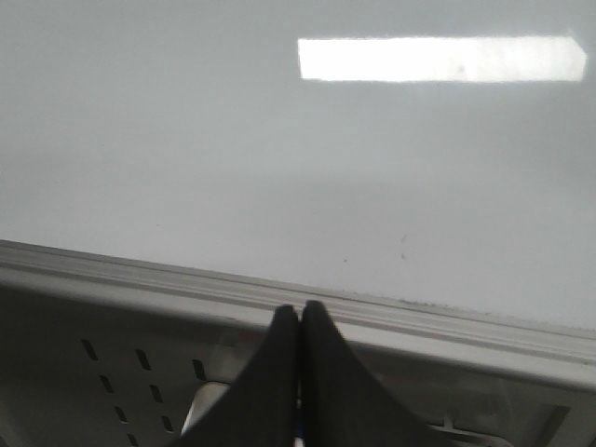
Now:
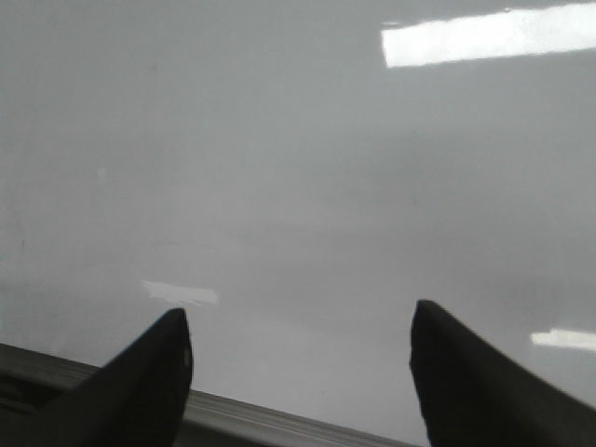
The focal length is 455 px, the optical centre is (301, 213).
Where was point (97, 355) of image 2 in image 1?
out of view
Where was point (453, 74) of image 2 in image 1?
out of view
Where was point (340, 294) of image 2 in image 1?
[198, 120]
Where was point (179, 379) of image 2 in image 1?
on the gripper
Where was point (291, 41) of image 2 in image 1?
out of view
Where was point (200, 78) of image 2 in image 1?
out of view
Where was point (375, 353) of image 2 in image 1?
[237, 193]
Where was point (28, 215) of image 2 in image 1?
out of view
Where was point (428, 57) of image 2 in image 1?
out of view
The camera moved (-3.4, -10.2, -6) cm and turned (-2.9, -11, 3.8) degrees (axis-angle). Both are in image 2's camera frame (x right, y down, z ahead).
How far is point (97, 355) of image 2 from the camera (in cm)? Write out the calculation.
Match in image 1: out of view, so can't triangulate
Estimated depth ≈ 33.2 cm
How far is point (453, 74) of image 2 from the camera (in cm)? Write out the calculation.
Match in image 1: out of view, so can't triangulate
Estimated depth ≈ 25.9 cm
